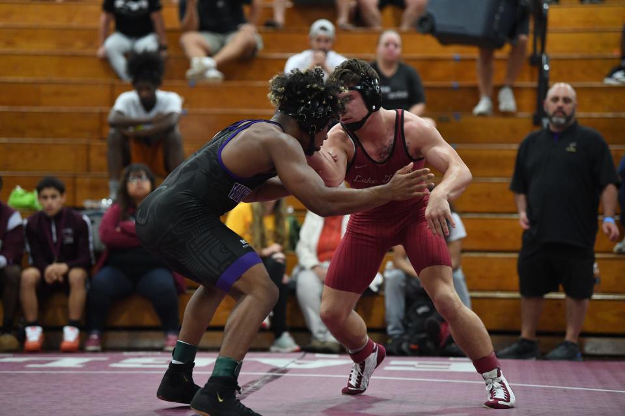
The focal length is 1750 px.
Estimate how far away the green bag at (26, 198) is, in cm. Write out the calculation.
Edges: (7, 202), (39, 202)
Actual size ≈ 27.6 cm
Size in the image = 39 − 7 = 32 px
Distance from the camera = focal length × actual size ÷ size in the image = 1750 × 27.6 ÷ 32 = 1509.4 cm
